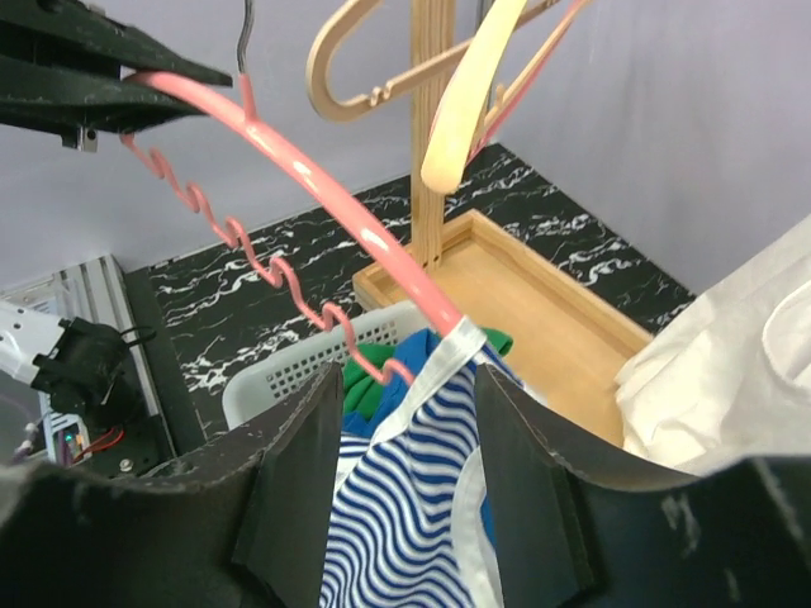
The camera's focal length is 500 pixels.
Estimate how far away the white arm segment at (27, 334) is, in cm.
50.0
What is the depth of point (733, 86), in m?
0.576
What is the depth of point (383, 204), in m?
0.890
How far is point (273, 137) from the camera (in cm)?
19.9
